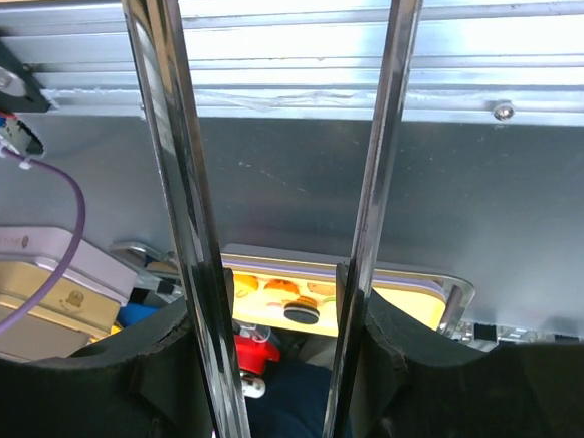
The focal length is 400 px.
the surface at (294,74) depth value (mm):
246
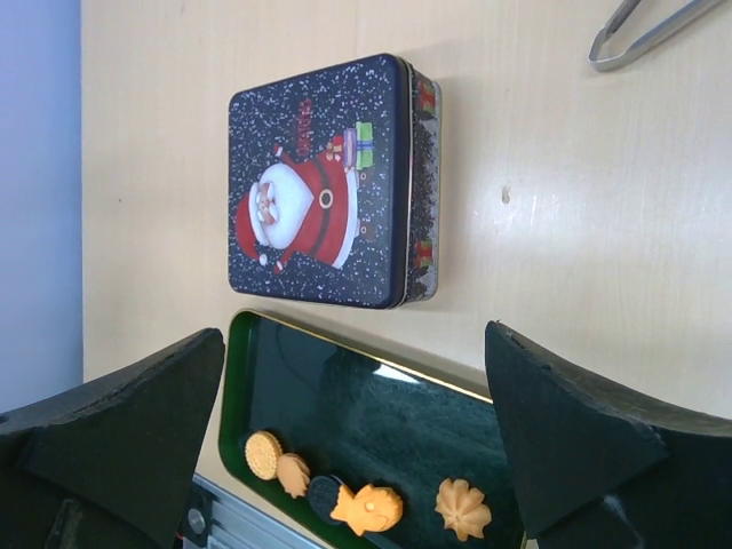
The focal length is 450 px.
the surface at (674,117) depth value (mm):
255
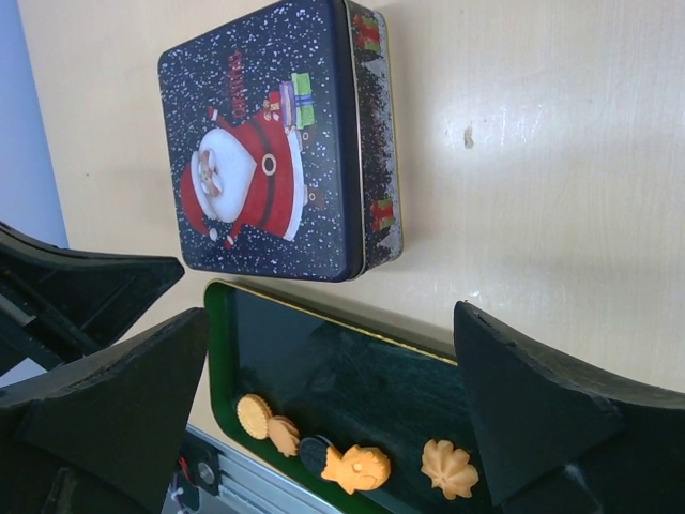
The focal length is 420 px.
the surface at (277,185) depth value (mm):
268
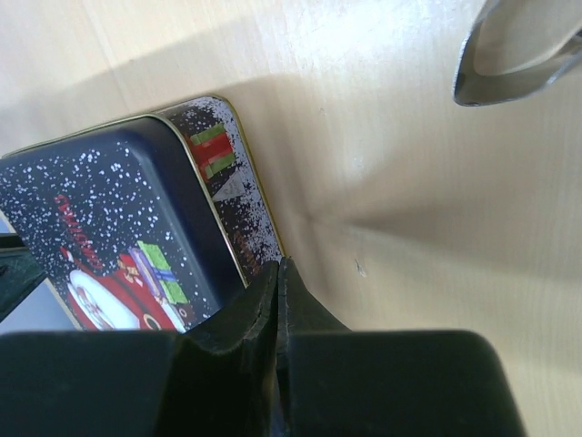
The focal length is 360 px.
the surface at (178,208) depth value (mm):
137
